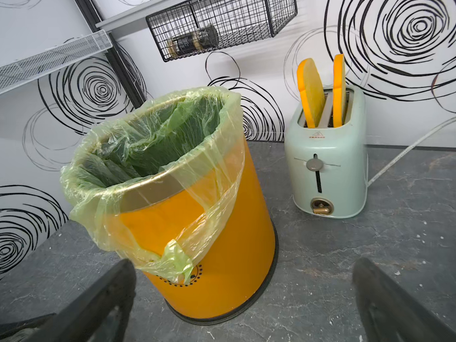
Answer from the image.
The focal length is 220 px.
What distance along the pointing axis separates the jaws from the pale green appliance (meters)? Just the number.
0.240
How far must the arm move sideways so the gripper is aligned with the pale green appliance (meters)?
0.123 right
